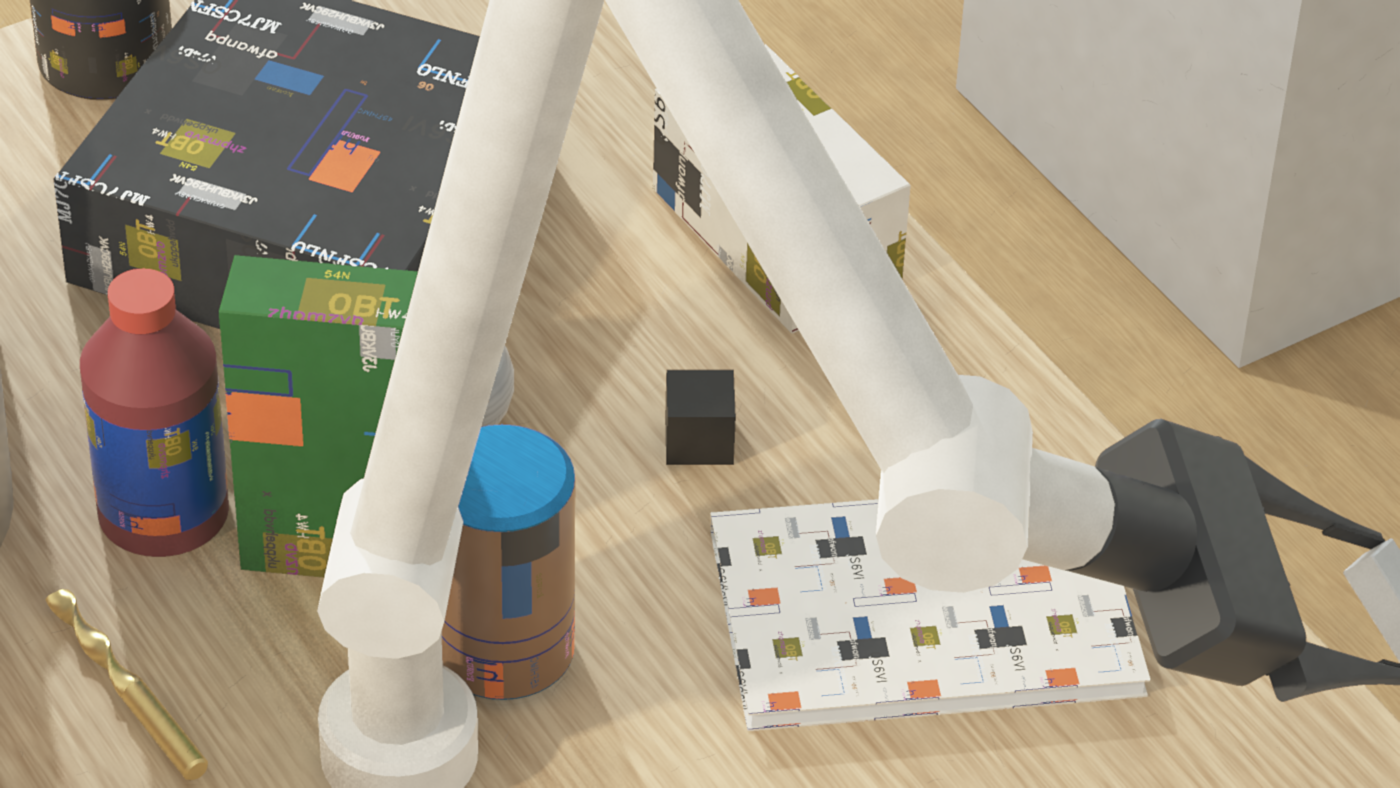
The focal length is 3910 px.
I'd like to know the width of the cube at (700, 416). Report lengths in m.
0.03 m.
how wide the can at (513, 567) is, in m?
0.06 m.
Along whichever side is longest, how long is the can at (513, 567), in m?
0.13 m.
